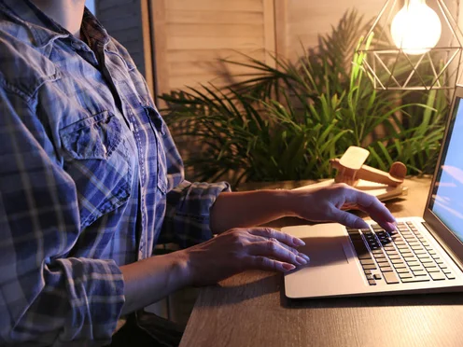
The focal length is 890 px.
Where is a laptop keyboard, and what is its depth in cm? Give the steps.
Location: (398, 256)
Opposite edges: (350, 240), (454, 275)
Size in pixels = sqrt((454 - 350)^2 + (275 - 240)^2) = 110 px
True size ≈ 13.9 cm
Distance = focal length * true size / size in pixels = 890 * 13.9 / 110 = 112.5 cm
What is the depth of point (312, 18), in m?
2.156
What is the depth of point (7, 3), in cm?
109.7
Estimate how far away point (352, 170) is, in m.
1.486
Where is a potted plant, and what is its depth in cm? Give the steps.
Location: (304, 117)
Opposite edges: (170, 126), (444, 106)
Size in pixels = sqrt((444 - 170)^2 + (126 - 106)^2) = 275 px
True size ≈ 62.1 cm
Distance = focal length * true size / size in pixels = 890 * 62.1 / 275 = 201.0 cm
